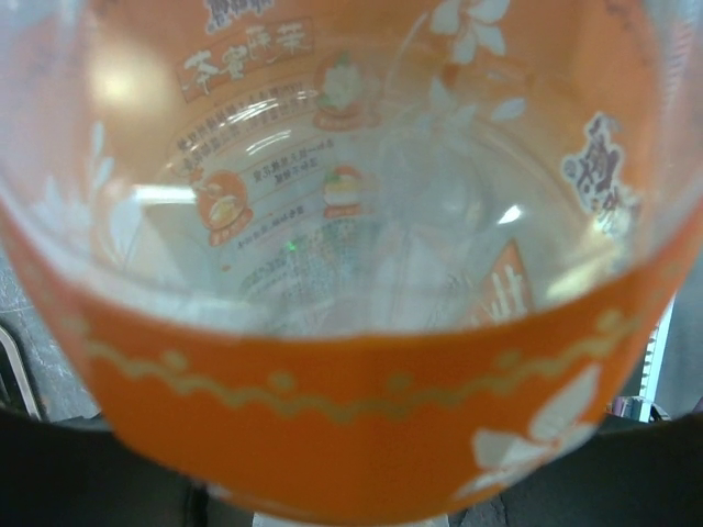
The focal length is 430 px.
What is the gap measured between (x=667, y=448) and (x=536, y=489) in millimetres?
11

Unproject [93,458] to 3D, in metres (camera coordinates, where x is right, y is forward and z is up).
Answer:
(-0.020, 0.032, -0.014)

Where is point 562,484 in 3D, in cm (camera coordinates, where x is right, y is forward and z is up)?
(1.5, 3.1, -1.6)

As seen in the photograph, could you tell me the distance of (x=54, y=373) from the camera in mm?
422

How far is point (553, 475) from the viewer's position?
0.103 feet

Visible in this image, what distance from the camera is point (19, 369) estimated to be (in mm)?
416

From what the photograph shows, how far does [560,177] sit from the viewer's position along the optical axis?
0.366 meters

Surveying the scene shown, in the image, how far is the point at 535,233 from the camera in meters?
0.368

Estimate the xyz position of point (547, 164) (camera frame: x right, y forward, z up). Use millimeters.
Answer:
(161, 365, 86)

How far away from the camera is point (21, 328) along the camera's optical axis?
406mm

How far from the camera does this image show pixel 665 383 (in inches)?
13.38

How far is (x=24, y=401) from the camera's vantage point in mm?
434

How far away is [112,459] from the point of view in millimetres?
32
